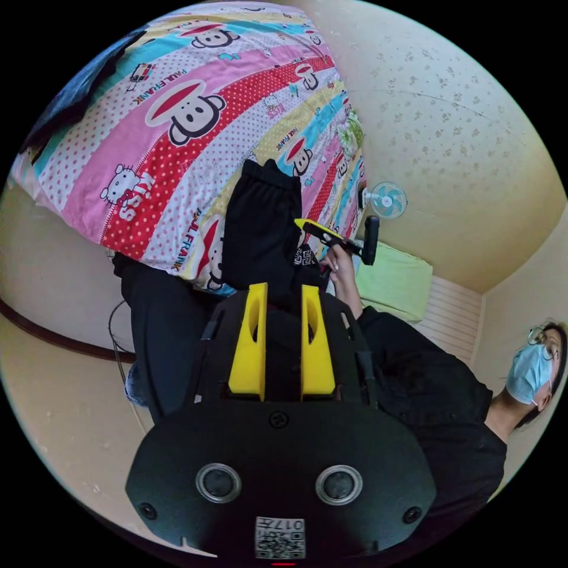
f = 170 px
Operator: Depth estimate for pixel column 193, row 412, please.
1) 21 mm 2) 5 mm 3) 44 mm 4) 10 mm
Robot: 3
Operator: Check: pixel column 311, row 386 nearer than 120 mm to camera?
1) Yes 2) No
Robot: 1
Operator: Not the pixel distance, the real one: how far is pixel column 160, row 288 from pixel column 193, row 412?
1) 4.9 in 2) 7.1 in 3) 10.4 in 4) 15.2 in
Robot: 3
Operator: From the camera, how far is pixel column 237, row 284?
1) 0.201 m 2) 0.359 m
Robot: 2
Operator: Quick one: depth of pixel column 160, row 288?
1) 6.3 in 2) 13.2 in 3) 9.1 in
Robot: 3
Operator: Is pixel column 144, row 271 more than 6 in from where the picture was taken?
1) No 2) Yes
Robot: 2
